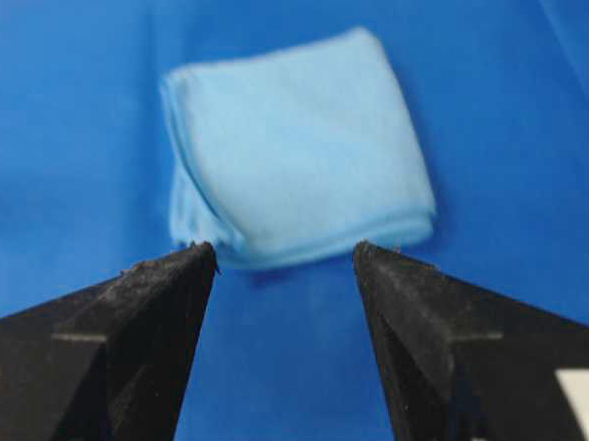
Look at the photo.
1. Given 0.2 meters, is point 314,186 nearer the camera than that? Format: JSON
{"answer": false}
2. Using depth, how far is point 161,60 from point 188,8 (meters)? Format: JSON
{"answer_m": 0.057}
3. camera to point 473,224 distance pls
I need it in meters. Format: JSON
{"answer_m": 0.368}
